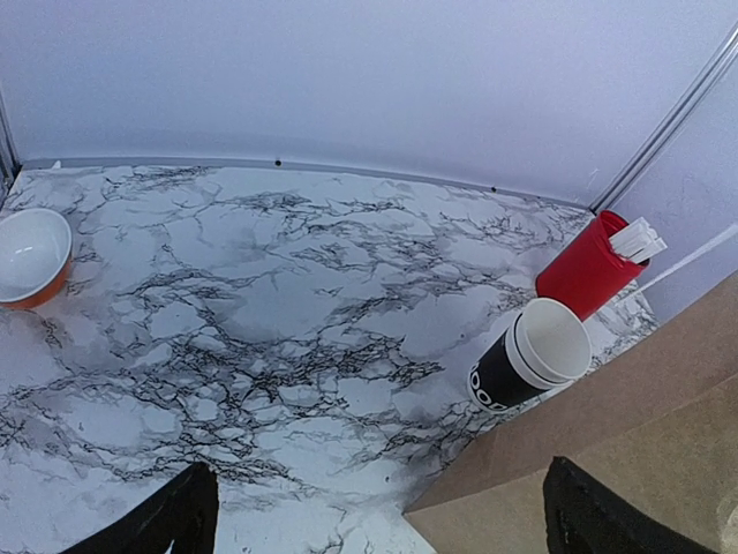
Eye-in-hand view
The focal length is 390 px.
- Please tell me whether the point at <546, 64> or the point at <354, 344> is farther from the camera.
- The point at <546, 64>
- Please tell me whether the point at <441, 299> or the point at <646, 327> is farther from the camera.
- The point at <646, 327>
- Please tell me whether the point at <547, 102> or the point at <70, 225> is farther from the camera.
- The point at <547, 102>
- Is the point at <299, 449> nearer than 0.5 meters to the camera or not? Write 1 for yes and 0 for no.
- 1
